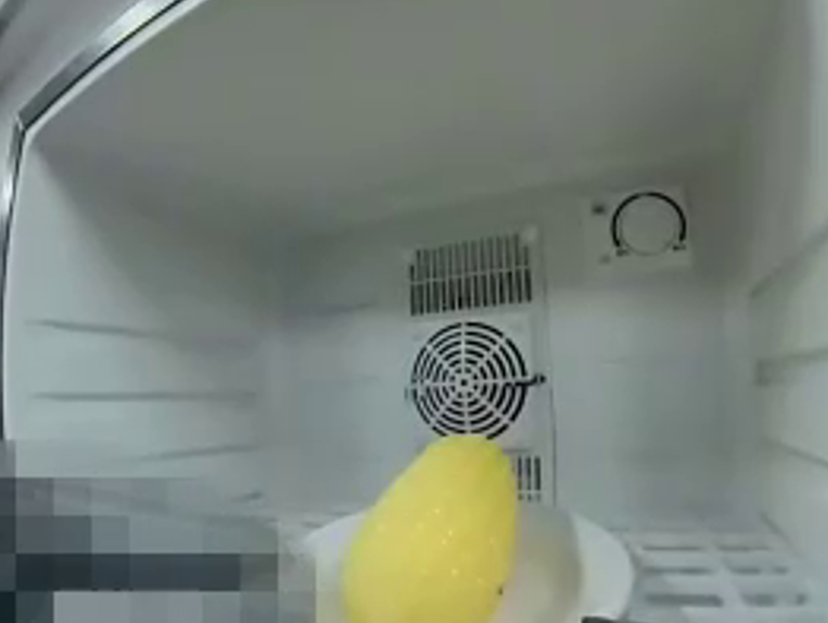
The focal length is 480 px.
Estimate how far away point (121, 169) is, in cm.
23.3
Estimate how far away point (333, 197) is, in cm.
31.1
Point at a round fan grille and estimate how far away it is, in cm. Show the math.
Location: (469, 377)
Endpoints: (412, 379), (535, 379)
Apparent size = 535 - 412 = 123 px
Actual size ≈ 8.3 cm
Depth = focal length * actual size / apparent size = 480 * 8.3 / 123 = 32.4 cm
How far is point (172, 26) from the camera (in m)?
0.149
